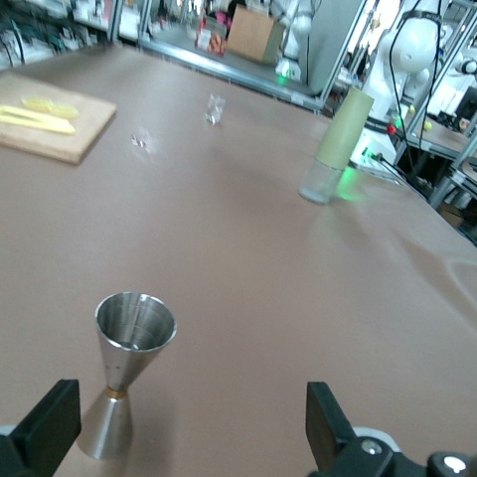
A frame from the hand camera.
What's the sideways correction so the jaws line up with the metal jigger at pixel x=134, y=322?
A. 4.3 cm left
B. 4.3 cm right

A. 4.3 cm left

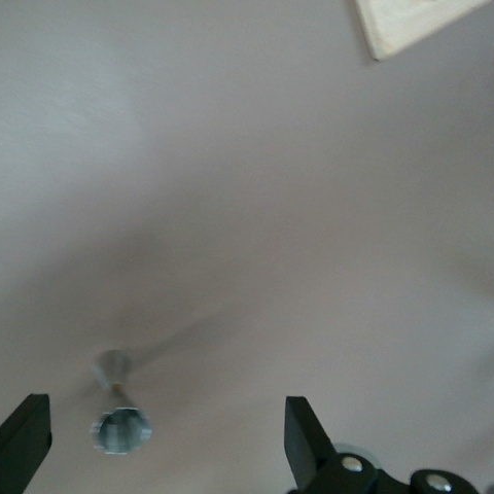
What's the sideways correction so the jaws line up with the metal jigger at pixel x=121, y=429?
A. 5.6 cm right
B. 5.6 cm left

B. 5.6 cm left

